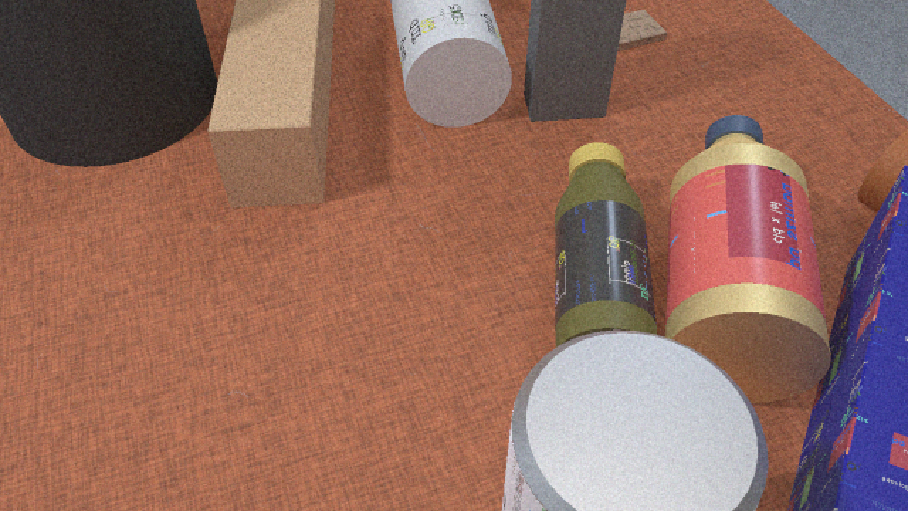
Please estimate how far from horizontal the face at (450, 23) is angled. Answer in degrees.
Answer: 5 degrees
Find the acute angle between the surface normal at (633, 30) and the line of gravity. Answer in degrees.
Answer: 0 degrees
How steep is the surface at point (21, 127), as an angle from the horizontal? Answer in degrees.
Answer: 89 degrees
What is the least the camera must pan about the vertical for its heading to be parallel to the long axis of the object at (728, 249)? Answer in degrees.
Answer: 11 degrees
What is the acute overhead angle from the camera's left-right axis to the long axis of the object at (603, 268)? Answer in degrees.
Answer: 85 degrees
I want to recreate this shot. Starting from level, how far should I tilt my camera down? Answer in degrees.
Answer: 48 degrees
